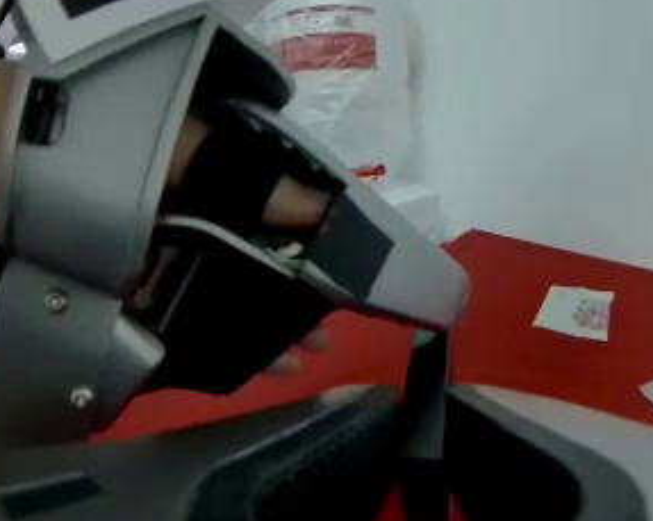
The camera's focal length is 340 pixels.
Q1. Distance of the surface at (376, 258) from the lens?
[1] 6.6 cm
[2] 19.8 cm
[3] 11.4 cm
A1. 3

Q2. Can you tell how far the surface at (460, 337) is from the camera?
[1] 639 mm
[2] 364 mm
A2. 2

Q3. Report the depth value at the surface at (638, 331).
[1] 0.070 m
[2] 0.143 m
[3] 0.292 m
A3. 3

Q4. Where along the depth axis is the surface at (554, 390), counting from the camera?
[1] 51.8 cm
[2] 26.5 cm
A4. 2

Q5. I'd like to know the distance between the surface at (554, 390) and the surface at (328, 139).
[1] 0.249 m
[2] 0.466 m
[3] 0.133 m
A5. 2

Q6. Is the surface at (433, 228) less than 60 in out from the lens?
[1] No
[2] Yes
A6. 2

